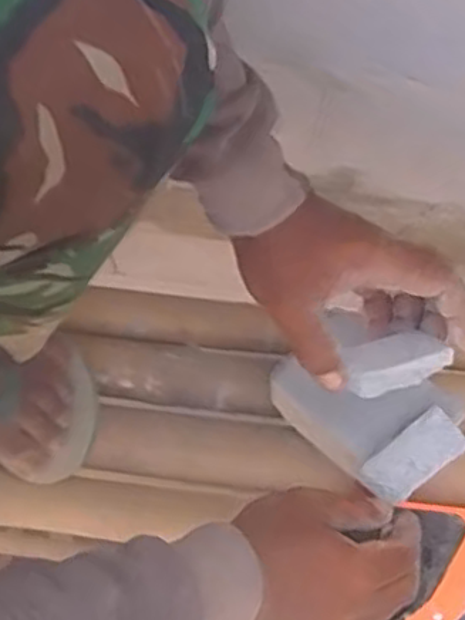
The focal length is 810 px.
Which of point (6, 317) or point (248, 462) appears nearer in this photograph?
point (6, 317)

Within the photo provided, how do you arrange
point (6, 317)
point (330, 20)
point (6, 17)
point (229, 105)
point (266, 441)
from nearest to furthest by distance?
point (6, 17) → point (229, 105) → point (6, 317) → point (330, 20) → point (266, 441)

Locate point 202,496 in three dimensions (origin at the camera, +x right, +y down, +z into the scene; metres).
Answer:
(-0.027, 0.165, 0.693)

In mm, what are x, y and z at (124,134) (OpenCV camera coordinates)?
(-38, -59, 282)

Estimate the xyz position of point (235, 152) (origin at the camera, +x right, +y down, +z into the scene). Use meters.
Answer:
(0.000, -0.089, 0.480)

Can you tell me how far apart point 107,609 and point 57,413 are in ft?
0.897

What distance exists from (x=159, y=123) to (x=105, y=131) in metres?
0.022

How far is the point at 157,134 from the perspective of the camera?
11.51 inches

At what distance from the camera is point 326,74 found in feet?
2.208

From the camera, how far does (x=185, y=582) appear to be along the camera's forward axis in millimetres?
436

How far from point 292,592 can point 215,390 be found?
239 millimetres

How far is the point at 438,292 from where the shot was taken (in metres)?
0.515

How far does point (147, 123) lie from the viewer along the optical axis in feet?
0.934

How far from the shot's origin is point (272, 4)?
1.993 ft

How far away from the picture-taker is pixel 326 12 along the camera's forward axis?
0.614 meters

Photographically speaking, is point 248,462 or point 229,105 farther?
point 248,462

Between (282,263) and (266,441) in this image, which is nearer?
(282,263)

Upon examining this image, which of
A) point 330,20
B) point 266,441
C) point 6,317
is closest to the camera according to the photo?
point 6,317

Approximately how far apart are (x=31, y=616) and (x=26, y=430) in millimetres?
283

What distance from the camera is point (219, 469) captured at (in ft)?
2.193

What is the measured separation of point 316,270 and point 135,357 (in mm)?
256

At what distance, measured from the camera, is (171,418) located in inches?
27.56

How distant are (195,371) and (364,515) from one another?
226 mm
